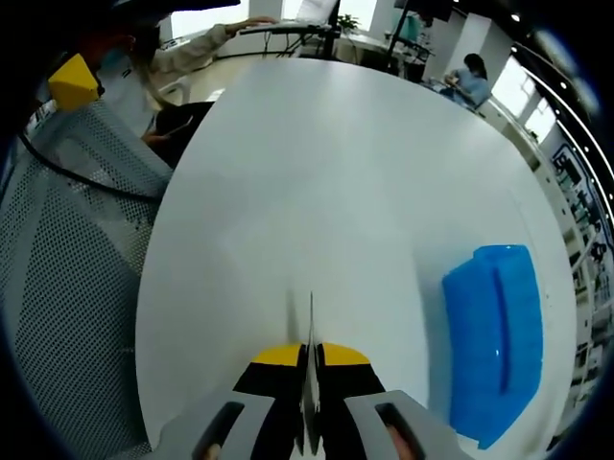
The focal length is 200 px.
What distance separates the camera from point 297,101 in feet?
0.804

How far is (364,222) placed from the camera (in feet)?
0.537

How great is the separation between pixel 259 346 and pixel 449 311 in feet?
0.492

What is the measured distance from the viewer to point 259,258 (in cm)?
14.1

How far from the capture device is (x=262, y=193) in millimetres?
165

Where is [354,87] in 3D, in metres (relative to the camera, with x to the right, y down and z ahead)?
(0.087, -0.304, 0.300)

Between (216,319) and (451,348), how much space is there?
18.5cm

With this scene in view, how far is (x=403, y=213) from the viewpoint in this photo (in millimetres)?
174

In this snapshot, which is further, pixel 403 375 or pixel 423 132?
pixel 423 132

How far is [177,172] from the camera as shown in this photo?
16.7 cm

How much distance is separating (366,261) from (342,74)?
44.4 cm

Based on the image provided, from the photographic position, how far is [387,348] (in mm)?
123

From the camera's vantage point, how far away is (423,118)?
286 millimetres

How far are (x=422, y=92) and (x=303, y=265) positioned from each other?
60.8 centimetres

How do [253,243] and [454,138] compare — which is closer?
[253,243]

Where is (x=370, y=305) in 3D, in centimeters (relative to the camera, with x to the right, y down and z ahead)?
(4.4, 4.4, 13.5)

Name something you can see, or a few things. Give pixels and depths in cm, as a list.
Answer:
- tweezers (311, 331): 12.3 cm

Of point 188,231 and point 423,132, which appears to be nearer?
point 188,231
